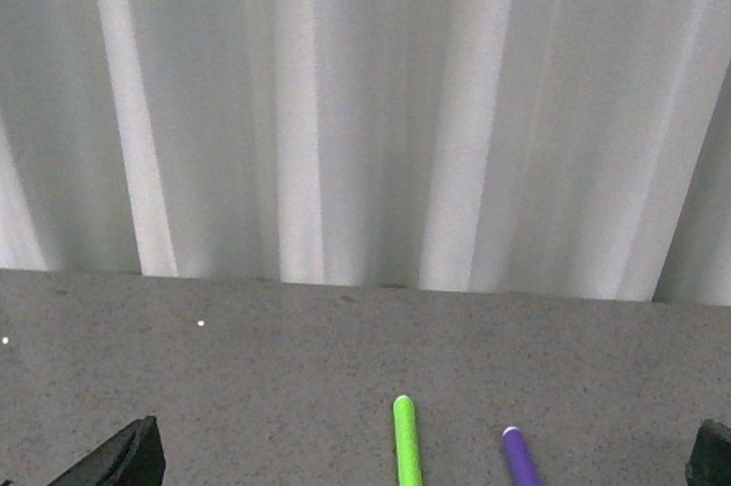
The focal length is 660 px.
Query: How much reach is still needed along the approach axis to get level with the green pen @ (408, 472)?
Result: In the pointing direction, the distance still to close between the jaws and the green pen @ (408, 472) is 25.3 cm.
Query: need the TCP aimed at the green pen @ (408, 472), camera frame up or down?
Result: For the fingers to point right at the green pen @ (408, 472), the wrist-cam view says move down.
